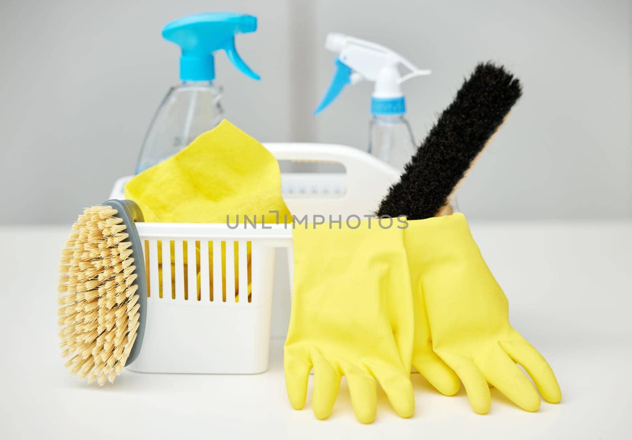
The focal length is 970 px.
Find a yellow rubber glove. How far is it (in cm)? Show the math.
Location: (349, 320)
Edges: (347, 227), (363, 422)
Size in pixels = √((363 - 347)² + (422 - 227)²) = 196 px
Actual size ≈ 17.5 cm
Depth = focal length · actual size / size in pixels = 970 · 17.5 / 196 = 86.6 cm
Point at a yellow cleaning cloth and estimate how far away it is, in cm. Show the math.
Location: (211, 182)
Edges: (126, 197), (280, 172)
Size in pixels = √((280 - 126)² + (197 - 172)²) = 156 px
Actual size ≈ 15.4 cm
Depth = focal length · actual size / size in pixels = 970 · 15.4 / 156 = 95.8 cm
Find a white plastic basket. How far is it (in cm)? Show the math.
Location: (211, 295)
Edges: (131, 369), (361, 151)
Size in pixels = √((361 - 131)² + (369 - 151)²) = 317 px
Actual size ≈ 29.3 cm
Depth = focal length · actual size / size in pixels = 970 · 29.3 / 317 = 89.7 cm
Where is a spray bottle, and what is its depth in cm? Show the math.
Location: (196, 82)
Edges: (138, 172), (227, 12)
Size in pixels = √((227 - 138)² + (172 - 12)²) = 183 px
Actual size ≈ 21.9 cm
Depth = focal length · actual size / size in pixels = 970 · 21.9 / 183 = 116.1 cm
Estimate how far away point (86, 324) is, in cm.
85.9
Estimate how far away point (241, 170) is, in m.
0.97
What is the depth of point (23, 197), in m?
1.46
